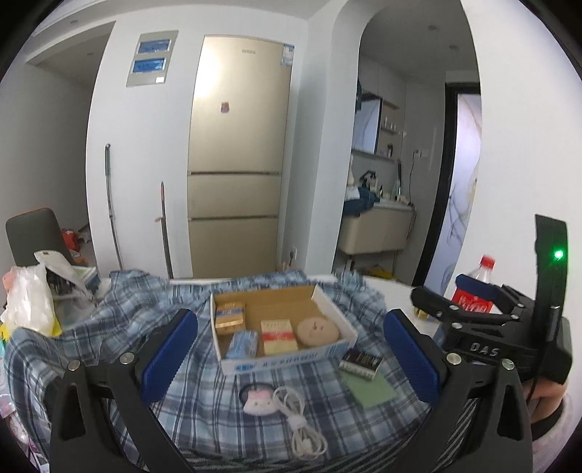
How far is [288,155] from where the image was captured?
1.702m

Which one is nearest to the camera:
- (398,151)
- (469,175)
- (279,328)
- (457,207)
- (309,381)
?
(309,381)

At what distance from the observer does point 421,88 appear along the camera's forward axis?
62.97 inches

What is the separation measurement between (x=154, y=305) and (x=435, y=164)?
228.1 centimetres

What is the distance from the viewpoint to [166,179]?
1.396 metres

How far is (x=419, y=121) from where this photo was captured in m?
1.746

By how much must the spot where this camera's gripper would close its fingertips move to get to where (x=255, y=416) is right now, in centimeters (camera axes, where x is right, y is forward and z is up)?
(-4.9, 10.5, -19.8)

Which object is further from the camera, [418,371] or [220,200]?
[220,200]

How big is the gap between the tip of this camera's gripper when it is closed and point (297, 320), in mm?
341

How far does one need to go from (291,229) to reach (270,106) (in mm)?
990

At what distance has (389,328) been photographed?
0.323ft

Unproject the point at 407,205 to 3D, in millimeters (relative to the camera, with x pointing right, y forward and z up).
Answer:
(1052, 1797, 357)

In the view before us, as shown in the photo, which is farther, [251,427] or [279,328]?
[279,328]

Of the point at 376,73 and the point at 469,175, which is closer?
the point at 469,175

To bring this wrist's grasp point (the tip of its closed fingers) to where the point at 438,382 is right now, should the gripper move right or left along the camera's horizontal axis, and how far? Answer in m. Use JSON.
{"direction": "right", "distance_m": 0.051}

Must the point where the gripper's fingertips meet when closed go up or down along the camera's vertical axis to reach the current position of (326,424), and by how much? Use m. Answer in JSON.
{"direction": "down", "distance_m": 0.210}

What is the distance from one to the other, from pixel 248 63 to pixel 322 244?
1.277m

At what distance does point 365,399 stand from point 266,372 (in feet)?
0.532

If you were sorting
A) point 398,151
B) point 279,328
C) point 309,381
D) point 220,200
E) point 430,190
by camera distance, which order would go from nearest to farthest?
point 309,381
point 279,328
point 220,200
point 430,190
point 398,151

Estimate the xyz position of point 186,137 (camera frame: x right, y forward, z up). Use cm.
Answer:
(-74.5, 134.0, 77.3)

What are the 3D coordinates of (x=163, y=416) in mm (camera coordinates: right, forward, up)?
(-173, 199, -233)

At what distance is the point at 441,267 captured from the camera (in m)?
1.759

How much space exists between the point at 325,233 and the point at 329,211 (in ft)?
0.536

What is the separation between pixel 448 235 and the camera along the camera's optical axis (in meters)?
1.674

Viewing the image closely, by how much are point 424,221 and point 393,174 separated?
59.8cm

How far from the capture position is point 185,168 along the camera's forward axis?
1.426 m

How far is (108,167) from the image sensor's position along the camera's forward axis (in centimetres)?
116.5
